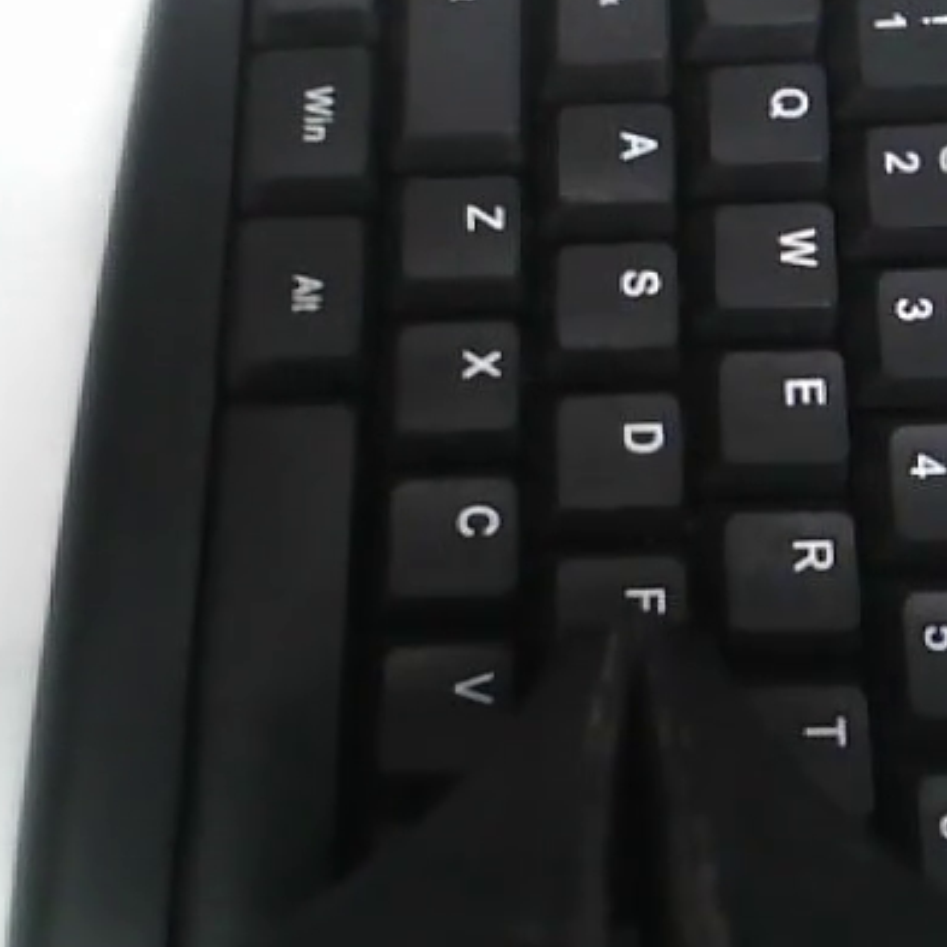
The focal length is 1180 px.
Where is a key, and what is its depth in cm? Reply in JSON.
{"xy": [307, 95], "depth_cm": 15.0}
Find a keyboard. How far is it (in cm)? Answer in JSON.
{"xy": [760, 280], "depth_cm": 14.0}
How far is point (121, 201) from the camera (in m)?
0.154
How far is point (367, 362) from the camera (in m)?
0.141
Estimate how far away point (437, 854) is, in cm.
7.3
